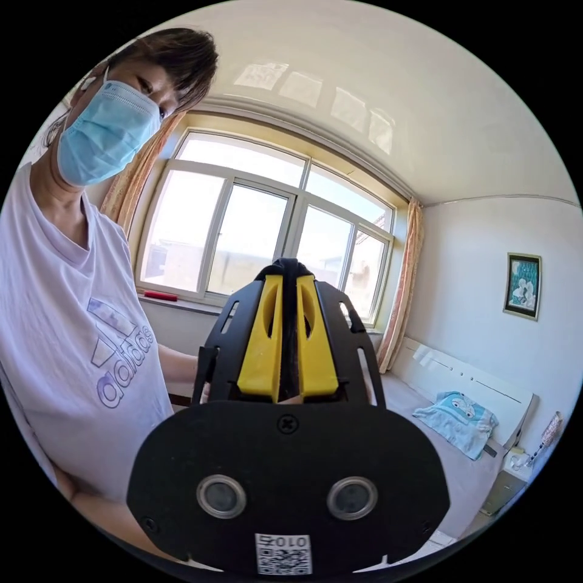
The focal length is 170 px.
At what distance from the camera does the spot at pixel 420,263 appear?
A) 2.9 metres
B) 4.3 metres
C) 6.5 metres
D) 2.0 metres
D
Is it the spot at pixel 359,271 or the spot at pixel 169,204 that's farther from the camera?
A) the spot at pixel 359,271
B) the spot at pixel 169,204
A
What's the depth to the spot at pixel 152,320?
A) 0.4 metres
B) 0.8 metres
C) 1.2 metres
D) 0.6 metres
C
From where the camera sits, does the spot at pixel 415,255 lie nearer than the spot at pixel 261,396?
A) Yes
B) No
B
